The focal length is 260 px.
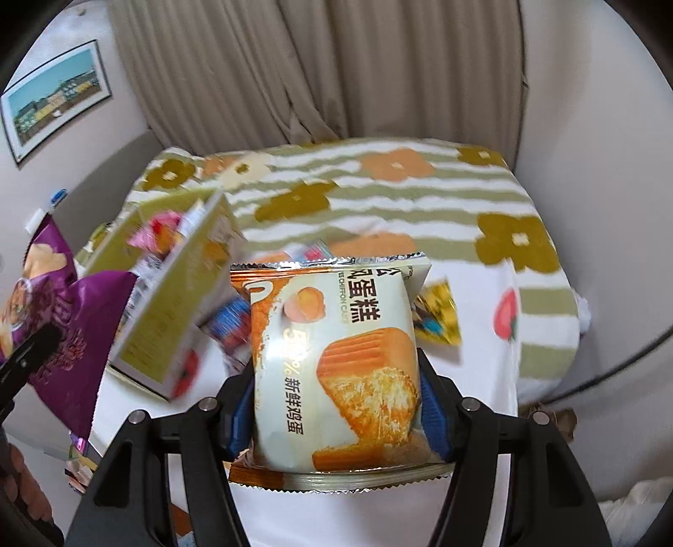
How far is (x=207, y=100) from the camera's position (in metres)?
1.05

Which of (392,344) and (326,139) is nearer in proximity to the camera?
(392,344)

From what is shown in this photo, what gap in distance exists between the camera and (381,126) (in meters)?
1.08

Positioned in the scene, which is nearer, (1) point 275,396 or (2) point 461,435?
(2) point 461,435

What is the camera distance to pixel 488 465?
0.04 meters

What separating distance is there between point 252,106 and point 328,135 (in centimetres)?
47.9

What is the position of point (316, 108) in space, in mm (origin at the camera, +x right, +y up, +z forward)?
(-103, 884, 1050)

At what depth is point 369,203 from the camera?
76.1 centimetres

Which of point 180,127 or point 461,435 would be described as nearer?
point 461,435

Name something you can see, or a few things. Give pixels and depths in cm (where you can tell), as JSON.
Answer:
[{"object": "white counter", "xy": [337, 522]}, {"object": "green cardboard box", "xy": [177, 303], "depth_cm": 27.9}]

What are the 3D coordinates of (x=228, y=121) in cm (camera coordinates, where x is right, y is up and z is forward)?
(-64.1, 98.1, 119.1)

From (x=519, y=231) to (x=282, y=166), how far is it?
3.129 ft

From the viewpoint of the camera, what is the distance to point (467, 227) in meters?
0.63

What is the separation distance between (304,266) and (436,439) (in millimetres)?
85

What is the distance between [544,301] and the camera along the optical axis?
437 millimetres

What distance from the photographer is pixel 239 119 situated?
1.18 metres

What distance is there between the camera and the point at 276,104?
41.07 inches

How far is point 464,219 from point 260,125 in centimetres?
121.0
